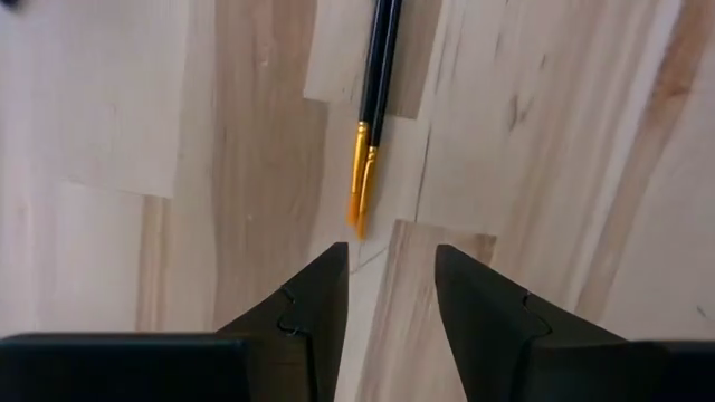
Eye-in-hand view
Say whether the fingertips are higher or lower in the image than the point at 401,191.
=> lower
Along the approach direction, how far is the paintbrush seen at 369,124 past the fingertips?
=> 4.2 cm
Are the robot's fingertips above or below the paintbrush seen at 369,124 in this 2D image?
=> below
